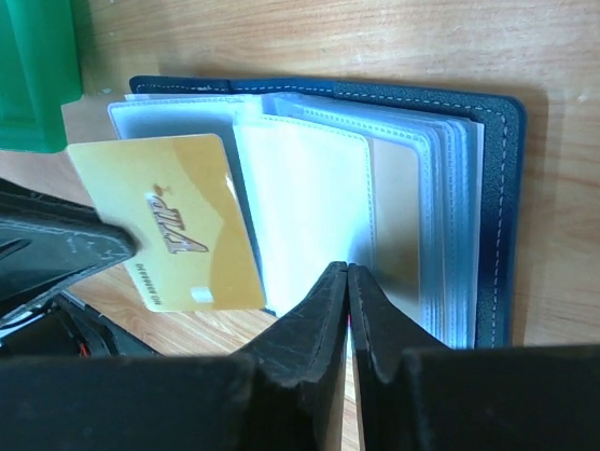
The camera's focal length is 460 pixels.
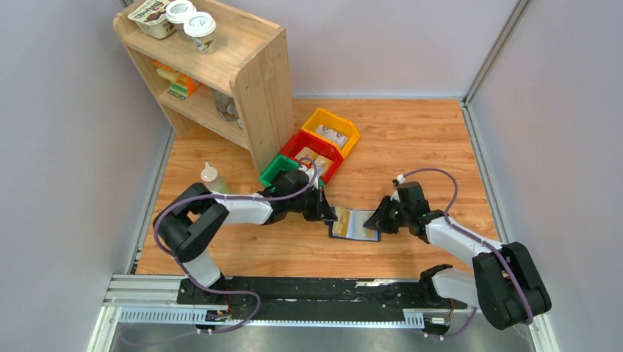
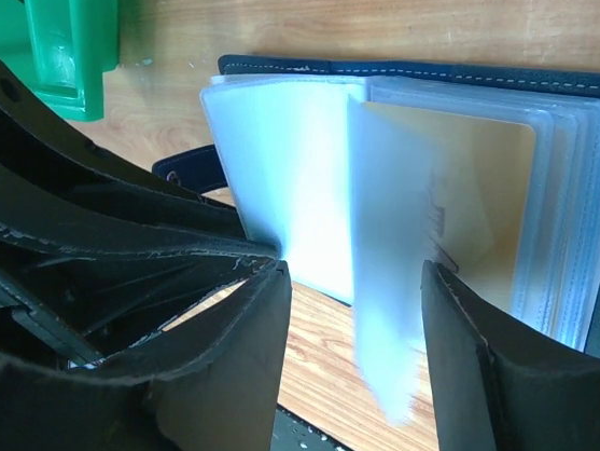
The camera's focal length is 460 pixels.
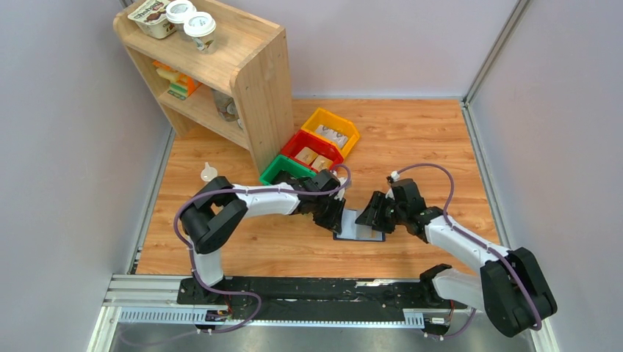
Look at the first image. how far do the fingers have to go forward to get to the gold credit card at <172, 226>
1 in
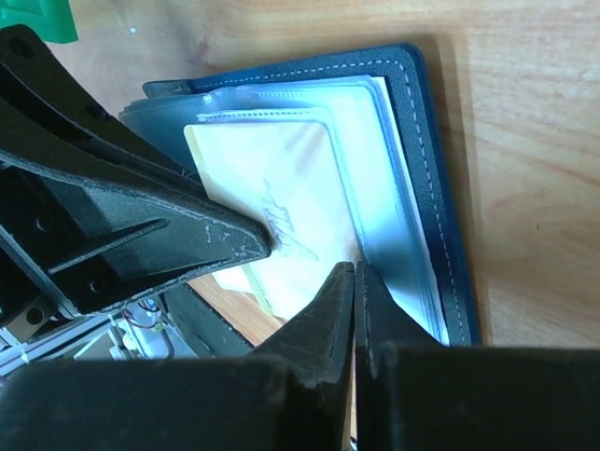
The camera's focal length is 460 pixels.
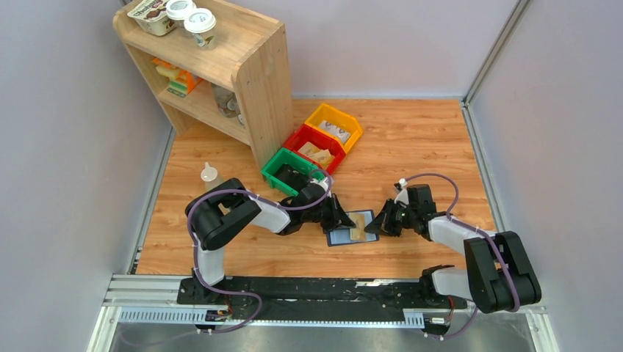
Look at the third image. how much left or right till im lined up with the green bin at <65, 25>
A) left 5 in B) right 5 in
A
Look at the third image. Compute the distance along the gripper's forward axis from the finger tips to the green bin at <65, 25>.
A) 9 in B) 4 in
B
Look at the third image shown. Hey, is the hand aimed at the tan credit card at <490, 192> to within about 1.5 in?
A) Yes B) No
B
